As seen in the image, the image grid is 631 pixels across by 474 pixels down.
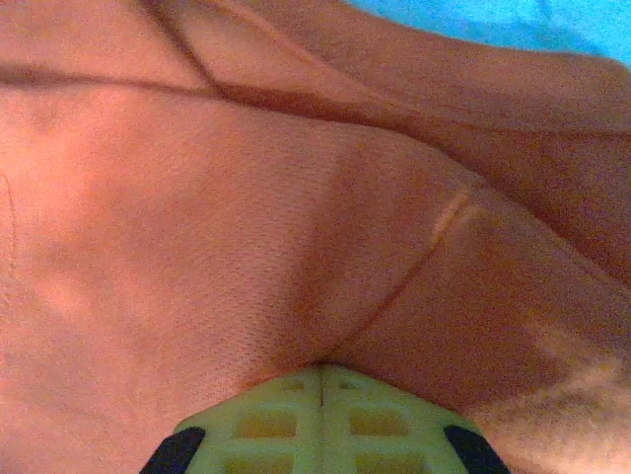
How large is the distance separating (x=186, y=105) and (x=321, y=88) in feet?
0.126

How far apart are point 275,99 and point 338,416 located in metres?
0.068

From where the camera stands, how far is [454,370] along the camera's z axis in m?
0.078

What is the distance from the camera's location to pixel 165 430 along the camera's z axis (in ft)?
0.339

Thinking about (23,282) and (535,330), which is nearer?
(535,330)

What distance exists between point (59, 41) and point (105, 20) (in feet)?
0.058

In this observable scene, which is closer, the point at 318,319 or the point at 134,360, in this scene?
the point at 318,319

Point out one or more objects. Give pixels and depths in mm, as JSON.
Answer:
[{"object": "cloth", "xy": [246, 197], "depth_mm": 88}]

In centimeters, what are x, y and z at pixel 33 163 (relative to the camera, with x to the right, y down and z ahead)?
(-8.6, -2.3, 11.5)

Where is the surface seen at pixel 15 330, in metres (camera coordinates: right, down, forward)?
(-0.096, 0.028, 0.122)

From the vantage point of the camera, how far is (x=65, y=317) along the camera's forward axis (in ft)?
0.387

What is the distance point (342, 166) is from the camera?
8.1cm

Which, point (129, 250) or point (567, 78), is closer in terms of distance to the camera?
point (567, 78)

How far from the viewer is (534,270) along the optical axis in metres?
0.073

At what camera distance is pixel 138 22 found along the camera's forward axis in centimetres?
9.9

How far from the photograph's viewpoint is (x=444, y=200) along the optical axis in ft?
0.254

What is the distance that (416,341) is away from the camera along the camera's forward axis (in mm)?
80

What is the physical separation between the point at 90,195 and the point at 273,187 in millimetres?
62
